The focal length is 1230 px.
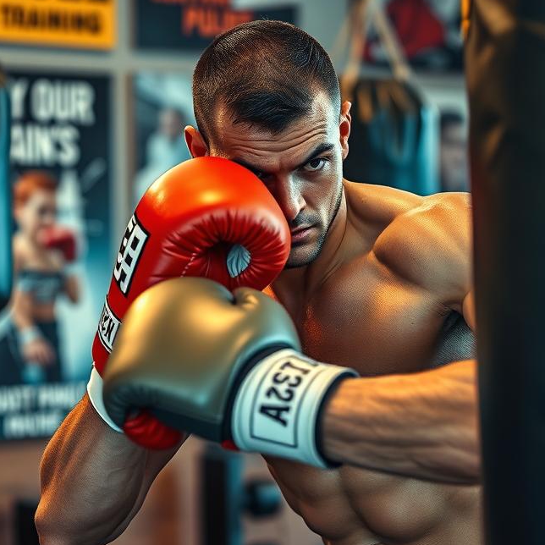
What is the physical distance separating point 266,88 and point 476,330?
82 centimetres

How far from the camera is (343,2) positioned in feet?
16.6

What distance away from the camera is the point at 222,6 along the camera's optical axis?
188 inches

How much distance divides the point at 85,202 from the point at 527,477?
373 centimetres

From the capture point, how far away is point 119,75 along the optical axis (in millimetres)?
4584

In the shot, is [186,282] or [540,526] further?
[186,282]

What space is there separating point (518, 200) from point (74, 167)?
3.69m

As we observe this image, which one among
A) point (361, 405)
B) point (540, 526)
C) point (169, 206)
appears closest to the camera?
point (540, 526)

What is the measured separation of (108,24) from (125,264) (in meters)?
3.22

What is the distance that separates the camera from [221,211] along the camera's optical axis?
1.41 meters

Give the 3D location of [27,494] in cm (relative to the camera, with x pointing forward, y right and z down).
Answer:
(434, -86, 78)

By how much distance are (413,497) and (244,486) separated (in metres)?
2.70

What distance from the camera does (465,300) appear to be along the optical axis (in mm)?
1672

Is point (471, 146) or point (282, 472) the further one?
point (282, 472)

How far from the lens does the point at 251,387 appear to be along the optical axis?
1.10 m

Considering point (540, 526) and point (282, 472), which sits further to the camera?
point (282, 472)

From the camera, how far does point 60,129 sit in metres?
4.43

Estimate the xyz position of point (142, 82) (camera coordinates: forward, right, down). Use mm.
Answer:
(4592, -481, -705)

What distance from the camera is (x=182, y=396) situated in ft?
3.63

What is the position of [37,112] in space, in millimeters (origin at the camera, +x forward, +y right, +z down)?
(4379, -827, -562)

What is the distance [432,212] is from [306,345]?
0.95 feet

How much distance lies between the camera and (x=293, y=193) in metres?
1.68

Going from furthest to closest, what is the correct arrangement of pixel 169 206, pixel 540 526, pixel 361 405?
pixel 169 206
pixel 361 405
pixel 540 526
